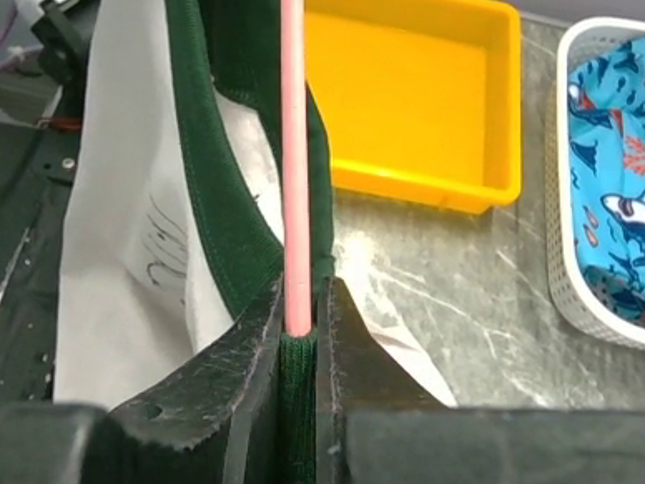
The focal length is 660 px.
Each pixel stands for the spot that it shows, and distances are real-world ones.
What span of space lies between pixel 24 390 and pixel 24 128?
24.9cm

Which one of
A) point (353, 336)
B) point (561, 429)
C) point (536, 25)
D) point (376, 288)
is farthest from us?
point (536, 25)

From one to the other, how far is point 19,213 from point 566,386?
525 mm

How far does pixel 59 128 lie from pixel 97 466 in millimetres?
650

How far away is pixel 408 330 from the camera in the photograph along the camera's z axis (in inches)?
23.87

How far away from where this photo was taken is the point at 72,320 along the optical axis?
1.817 feet

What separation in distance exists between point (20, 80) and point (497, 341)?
0.53 meters

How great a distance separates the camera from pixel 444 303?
0.62 m

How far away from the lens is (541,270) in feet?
2.13

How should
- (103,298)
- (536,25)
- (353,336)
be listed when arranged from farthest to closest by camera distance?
1. (536,25)
2. (103,298)
3. (353,336)

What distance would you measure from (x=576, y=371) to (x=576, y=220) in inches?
5.70

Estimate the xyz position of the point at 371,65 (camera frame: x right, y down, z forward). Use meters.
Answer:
(0.054, -0.196, 0.716)

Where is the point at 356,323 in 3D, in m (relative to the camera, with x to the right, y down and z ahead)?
(0.006, 0.014, 0.111)

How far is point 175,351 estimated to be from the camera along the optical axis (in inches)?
21.61

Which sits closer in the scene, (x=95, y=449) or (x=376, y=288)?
(x=95, y=449)

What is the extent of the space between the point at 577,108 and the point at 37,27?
50.9 cm

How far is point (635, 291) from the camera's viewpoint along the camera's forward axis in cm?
57.3

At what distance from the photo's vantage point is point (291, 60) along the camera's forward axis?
0.14 meters

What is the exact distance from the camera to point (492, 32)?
720 millimetres

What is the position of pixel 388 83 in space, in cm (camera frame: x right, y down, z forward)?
(7.2, -17.4, 70.9)

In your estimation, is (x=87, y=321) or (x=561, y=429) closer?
(x=561, y=429)

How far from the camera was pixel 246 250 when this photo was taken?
0.560ft

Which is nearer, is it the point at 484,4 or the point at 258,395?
the point at 258,395
